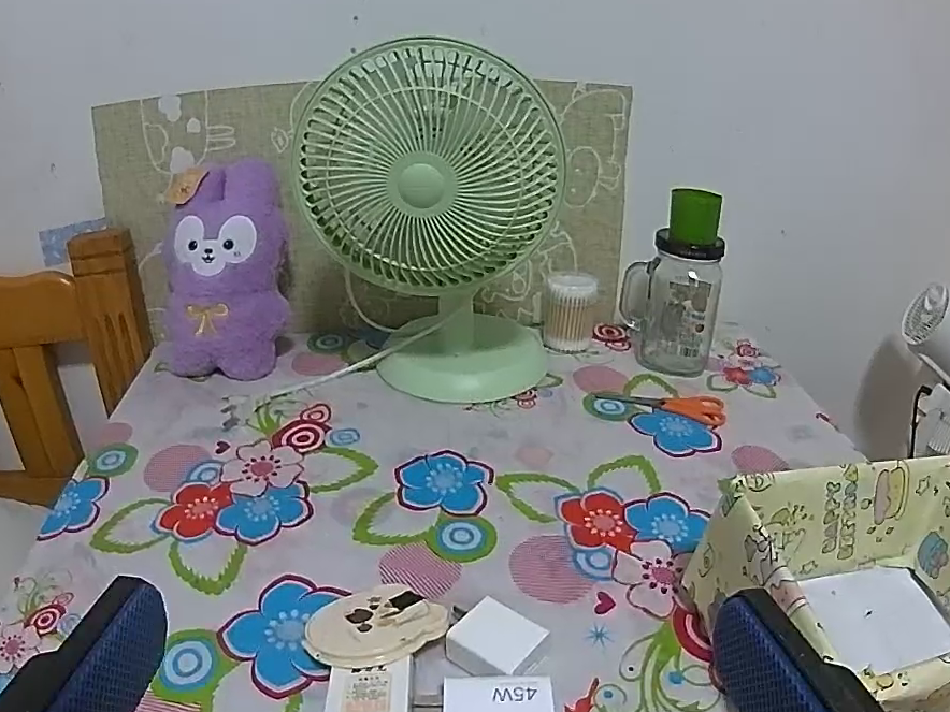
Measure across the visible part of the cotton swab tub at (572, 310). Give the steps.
Real size ≈ 8.6 cm
Edge pixels: (566, 352), (573, 272)
Apparent size = √((573 − 566)² + (352 − 272)²) = 80 px
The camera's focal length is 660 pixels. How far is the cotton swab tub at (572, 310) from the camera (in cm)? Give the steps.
Depth = focal length × real size ÷ apparent size = 660 × 8.6 ÷ 80 = 71.0 cm
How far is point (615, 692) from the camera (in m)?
0.330
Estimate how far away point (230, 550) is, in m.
0.434
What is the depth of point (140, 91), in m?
0.602
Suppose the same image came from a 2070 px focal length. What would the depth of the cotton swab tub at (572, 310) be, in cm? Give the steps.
Depth = focal length × real size ÷ apparent size = 2070 × 8.6 ÷ 80 = 222.5 cm
